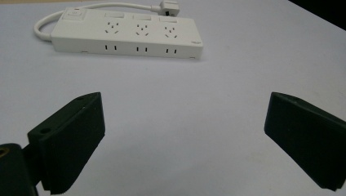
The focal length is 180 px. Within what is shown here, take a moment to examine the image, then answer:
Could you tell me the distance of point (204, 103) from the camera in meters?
0.225

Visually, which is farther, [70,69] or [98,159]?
[70,69]

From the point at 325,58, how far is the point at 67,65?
46.7 centimetres

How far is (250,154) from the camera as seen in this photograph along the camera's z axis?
189mm

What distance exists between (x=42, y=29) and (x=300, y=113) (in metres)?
0.346

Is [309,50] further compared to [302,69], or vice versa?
[309,50]

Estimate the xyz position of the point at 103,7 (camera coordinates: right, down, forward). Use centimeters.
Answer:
(-13.6, -17.8, 34.7)

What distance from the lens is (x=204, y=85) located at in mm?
245

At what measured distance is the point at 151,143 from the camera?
180 millimetres

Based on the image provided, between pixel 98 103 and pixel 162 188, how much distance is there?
10.5cm

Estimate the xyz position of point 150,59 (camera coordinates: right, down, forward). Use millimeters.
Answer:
(-33, -56, 262)

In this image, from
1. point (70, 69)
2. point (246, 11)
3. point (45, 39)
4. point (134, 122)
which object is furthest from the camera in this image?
point (246, 11)

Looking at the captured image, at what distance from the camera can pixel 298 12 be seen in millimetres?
504

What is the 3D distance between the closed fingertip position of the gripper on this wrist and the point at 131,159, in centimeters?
8.8

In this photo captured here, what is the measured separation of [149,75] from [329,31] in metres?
0.507

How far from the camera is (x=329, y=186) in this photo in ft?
0.221

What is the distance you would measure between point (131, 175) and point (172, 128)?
0.206 feet

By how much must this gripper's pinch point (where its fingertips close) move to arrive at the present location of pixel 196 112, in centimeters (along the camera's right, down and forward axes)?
(1.9, 1.0, 9.9)

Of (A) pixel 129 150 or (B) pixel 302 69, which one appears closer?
(A) pixel 129 150

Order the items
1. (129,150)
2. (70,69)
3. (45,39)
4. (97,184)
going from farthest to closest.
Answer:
1. (45,39)
2. (70,69)
3. (129,150)
4. (97,184)

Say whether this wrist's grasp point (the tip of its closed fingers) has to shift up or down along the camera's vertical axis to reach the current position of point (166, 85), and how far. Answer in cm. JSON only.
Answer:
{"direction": "up", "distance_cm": 2.4}

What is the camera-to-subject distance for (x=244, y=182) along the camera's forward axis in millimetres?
169

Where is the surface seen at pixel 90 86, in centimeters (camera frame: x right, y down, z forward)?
(-10.0, -1.5, 21.4)

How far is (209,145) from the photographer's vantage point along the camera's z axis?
188 mm

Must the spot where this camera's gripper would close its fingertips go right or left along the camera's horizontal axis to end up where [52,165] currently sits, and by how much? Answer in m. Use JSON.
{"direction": "left", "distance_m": 0.051}

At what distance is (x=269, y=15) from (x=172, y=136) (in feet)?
1.453

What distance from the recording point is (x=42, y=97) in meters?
0.194
